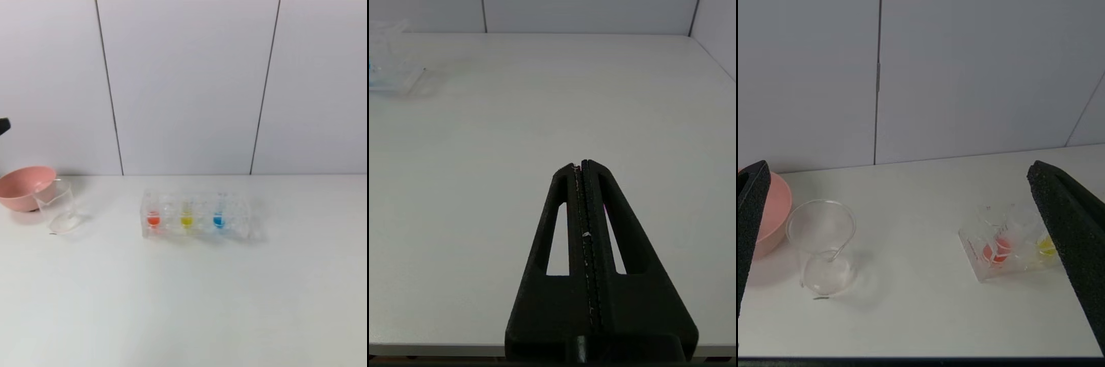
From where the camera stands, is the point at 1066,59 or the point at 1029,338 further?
the point at 1066,59

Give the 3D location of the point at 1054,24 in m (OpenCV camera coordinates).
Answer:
(0.194, -0.236, 0.516)

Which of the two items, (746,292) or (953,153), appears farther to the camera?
(953,153)

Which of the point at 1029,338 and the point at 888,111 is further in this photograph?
the point at 888,111

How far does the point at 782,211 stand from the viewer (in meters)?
0.448

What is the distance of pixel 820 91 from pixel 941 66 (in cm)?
18.9

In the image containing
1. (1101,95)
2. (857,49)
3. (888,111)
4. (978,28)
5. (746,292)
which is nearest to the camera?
(746,292)

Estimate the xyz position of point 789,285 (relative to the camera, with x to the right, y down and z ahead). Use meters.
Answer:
(-0.178, 0.138, 0.423)

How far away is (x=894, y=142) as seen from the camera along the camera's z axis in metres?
0.588

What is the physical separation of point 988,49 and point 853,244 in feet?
1.171

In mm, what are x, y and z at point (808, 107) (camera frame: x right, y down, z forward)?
(-174, -119, 490)

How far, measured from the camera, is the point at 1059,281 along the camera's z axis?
1.599 ft

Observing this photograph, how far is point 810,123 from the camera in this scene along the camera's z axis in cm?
51.1

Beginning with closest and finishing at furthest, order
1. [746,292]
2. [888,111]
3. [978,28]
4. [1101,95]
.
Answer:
[746,292] < [978,28] < [888,111] < [1101,95]

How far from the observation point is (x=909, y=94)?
52.8cm

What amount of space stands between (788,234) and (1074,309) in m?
0.383

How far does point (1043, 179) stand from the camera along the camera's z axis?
11.8 centimetres

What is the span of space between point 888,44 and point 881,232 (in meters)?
0.276

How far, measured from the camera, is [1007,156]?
2.209 feet

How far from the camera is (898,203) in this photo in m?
0.553

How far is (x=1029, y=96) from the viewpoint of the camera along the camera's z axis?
601 mm

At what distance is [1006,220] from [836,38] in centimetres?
33.3

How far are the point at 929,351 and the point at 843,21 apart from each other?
0.427 m
